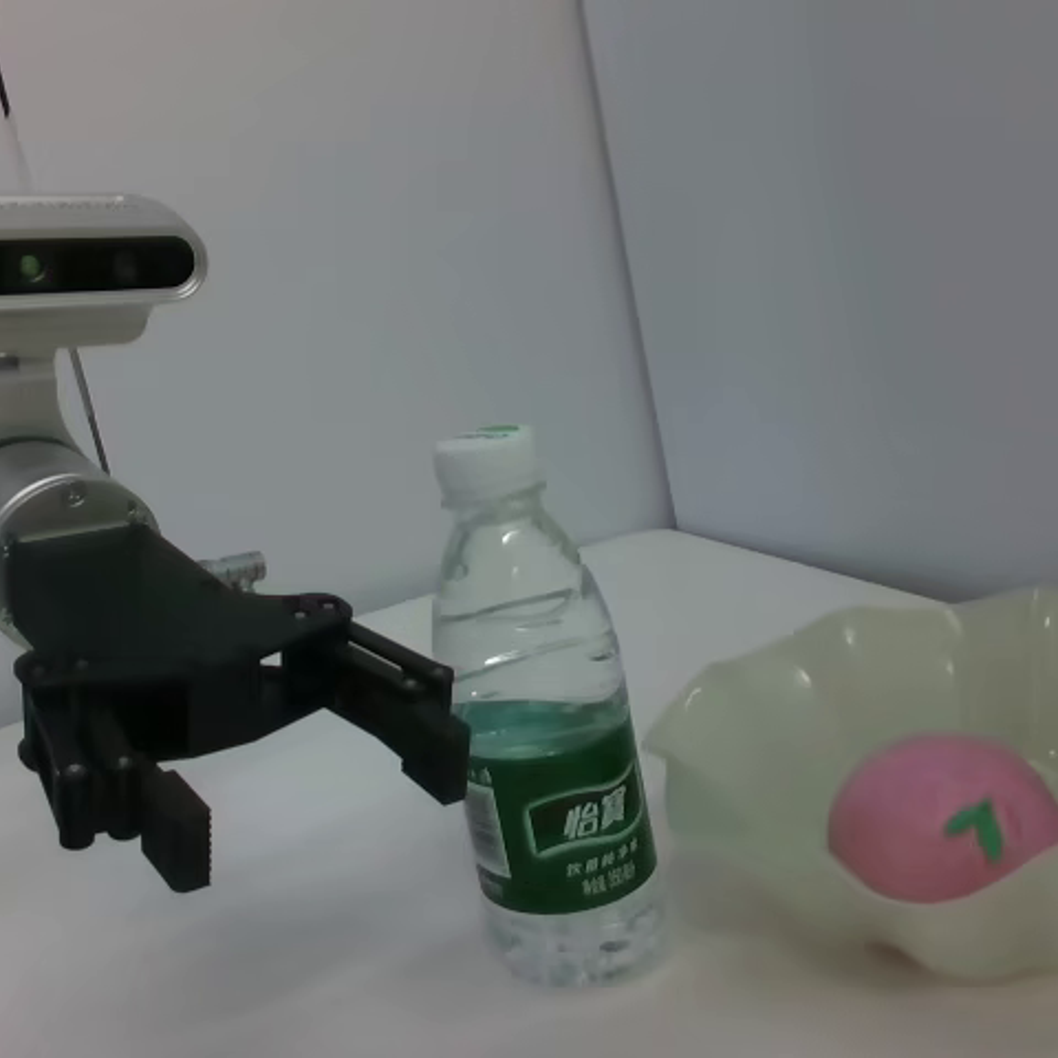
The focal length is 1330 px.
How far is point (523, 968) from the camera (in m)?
0.43
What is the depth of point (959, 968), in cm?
37.5
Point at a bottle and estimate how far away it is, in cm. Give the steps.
Pixel: (554, 805)
Opposite edges: (484, 428), (590, 982)
Size in the image = √((590 − 484)² + (982 − 428)²) = 564 px
Actual size ≈ 17.8 cm
Depth = focal length × actual size ÷ size in the image = 1330 × 17.8 ÷ 564 = 42.0 cm
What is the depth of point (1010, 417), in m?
0.64
